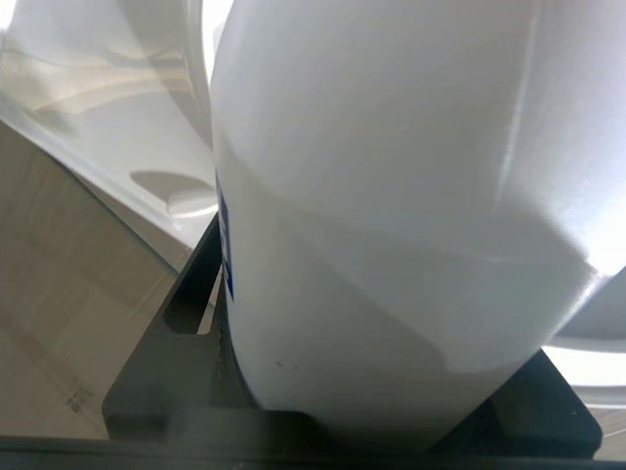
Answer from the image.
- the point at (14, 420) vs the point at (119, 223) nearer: point at (119, 223)
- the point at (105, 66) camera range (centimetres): 21.2
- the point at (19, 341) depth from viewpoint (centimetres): 80.8
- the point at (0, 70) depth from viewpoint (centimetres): 22.4
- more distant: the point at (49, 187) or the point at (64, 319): point at (64, 319)
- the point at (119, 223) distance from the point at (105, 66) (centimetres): 48.7
